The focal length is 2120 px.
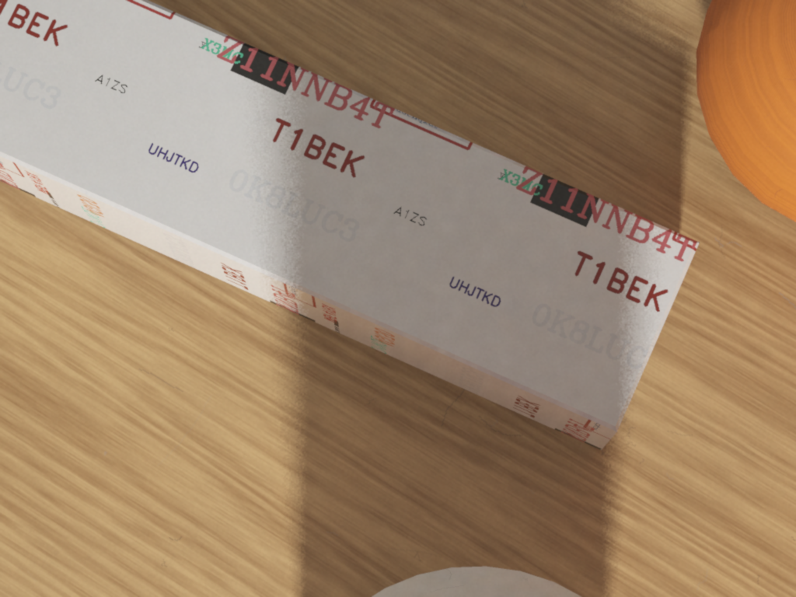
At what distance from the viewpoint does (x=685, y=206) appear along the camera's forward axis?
479 mm

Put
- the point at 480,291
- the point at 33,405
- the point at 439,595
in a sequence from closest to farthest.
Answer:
the point at 439,595 < the point at 480,291 < the point at 33,405

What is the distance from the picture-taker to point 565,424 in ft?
1.49

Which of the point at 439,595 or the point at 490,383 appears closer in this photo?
the point at 439,595

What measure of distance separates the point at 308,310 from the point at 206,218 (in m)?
0.03

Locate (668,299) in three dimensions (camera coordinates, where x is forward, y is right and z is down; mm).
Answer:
(440, 56, 0)

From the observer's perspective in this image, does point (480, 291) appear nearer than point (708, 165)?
Yes

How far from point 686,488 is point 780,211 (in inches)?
2.55

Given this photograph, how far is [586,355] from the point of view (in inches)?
17.24

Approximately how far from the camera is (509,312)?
440mm

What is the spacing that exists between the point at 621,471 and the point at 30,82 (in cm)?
15.3

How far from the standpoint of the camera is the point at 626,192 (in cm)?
48.0

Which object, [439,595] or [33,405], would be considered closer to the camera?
[439,595]

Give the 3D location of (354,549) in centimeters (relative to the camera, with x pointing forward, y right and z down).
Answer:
(46.5, -1.0, 5.5)

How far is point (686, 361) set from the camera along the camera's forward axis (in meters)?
0.47

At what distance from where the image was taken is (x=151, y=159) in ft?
1.46

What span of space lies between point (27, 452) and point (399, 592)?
156 mm

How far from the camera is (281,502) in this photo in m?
0.47

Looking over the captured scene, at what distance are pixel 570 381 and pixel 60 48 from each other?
0.422 ft

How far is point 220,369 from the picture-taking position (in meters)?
0.47

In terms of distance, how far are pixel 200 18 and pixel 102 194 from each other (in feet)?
0.21

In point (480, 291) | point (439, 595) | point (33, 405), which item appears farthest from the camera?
point (33, 405)

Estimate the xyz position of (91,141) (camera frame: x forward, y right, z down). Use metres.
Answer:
(0.446, -0.065, -0.033)
